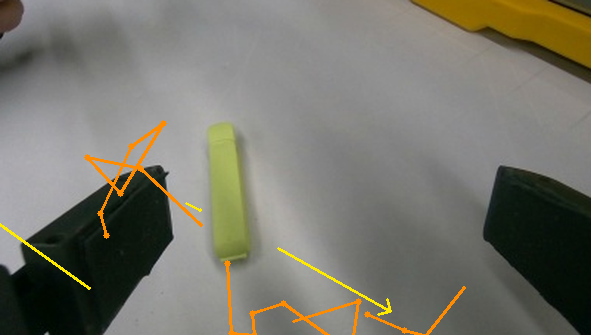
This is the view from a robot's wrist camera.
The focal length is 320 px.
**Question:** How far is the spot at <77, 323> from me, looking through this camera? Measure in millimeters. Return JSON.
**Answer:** {"answer_mm": 58}

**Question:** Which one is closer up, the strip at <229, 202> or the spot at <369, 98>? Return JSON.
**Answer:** {"answer": "strip at <229, 202>"}

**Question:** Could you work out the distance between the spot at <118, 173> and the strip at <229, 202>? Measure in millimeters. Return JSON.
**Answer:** {"answer_mm": 69}

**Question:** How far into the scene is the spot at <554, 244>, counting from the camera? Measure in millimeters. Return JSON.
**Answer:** {"answer_mm": 69}

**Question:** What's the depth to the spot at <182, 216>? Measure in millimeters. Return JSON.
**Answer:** {"answer_mm": 146}

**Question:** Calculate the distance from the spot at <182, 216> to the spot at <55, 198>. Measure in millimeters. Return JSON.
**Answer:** {"answer_mm": 69}

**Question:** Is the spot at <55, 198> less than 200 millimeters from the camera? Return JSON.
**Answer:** {"answer": true}

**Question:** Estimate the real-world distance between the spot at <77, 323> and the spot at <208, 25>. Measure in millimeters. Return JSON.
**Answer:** {"answer_mm": 214}

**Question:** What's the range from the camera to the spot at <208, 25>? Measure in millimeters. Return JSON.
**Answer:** {"answer_mm": 227}

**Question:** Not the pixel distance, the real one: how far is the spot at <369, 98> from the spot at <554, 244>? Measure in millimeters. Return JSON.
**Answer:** {"answer_mm": 119}

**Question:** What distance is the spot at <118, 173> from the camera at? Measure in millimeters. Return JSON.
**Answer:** {"answer_mm": 164}

